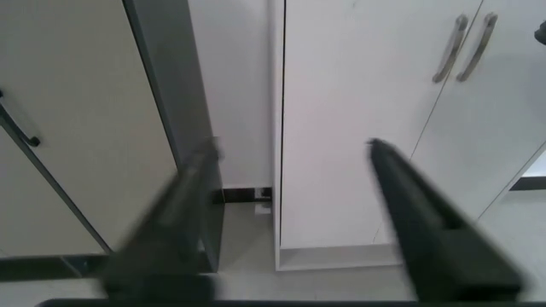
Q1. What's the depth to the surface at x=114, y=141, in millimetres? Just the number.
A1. 456

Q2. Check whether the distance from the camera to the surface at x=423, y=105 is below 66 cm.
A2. yes

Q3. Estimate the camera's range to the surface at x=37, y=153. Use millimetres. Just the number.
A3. 462

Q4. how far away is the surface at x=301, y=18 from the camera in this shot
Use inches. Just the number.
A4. 14.1

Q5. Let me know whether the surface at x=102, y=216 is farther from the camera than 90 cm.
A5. no

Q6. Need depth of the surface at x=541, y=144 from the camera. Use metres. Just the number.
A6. 0.506

